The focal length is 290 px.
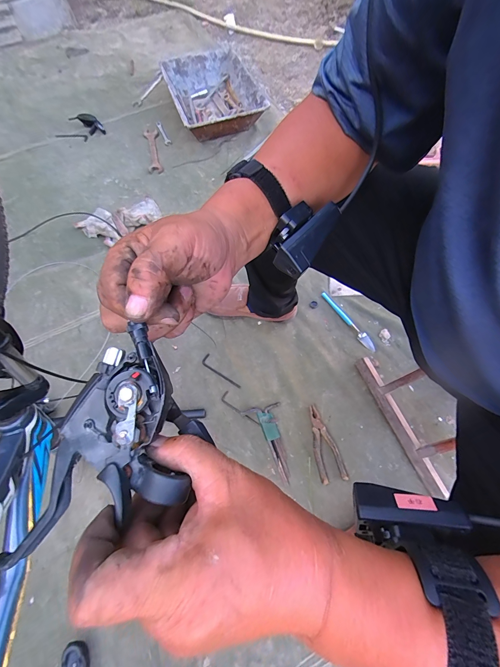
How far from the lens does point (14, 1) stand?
1.649 metres

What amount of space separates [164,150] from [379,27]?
109.5cm

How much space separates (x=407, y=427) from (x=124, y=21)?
7.188ft

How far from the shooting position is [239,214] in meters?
0.241

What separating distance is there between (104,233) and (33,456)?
69.8cm

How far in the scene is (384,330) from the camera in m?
0.788

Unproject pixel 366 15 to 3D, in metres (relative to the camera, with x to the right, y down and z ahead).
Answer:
(0.083, -0.228, 0.214)

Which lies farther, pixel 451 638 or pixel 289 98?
pixel 289 98

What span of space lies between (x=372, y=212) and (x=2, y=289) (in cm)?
54.5

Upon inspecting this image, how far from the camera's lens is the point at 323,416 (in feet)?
2.306

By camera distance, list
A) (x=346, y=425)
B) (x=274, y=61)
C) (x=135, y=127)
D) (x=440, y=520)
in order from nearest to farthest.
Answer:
(x=440, y=520) → (x=346, y=425) → (x=135, y=127) → (x=274, y=61)

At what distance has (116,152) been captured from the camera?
1.134 meters

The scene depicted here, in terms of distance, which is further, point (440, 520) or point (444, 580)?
point (440, 520)

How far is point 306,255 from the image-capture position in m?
0.258

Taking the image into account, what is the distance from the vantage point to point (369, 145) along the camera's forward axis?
267 mm

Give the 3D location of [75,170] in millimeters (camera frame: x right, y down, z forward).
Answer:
(-671, -627, 1113)

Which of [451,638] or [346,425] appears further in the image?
[346,425]

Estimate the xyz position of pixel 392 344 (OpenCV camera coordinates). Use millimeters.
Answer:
(372, 30, 774)

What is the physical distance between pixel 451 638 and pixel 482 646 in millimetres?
13

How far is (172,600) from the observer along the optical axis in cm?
12.1

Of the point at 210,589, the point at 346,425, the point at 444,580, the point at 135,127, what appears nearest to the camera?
the point at 210,589

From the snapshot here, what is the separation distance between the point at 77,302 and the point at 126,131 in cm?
75.7

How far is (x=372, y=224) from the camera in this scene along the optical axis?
1.278ft
